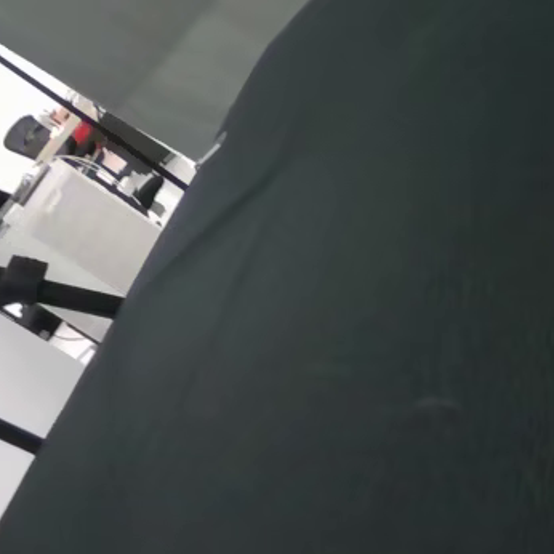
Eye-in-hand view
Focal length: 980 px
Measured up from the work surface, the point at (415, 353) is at 0.0 cm.
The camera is 13.5 cm above the work surface.
